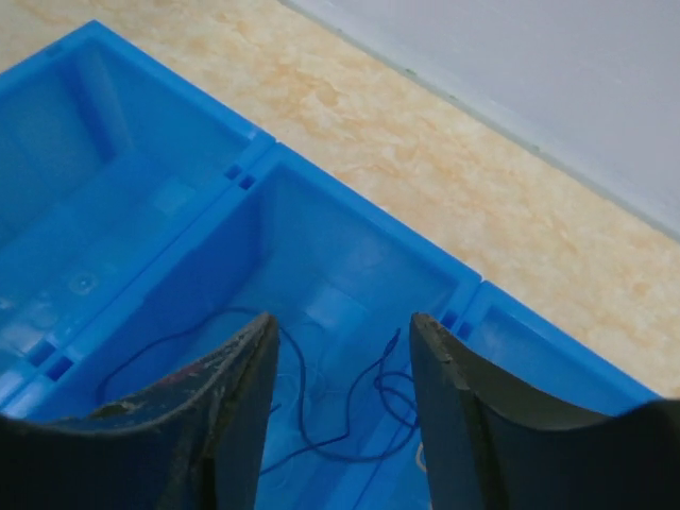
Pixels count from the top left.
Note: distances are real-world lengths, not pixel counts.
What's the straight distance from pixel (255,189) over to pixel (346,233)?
2.5 inches

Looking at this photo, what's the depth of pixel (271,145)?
11.3 inches

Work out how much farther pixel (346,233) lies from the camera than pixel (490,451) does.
9.1 inches

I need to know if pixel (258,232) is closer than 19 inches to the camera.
yep

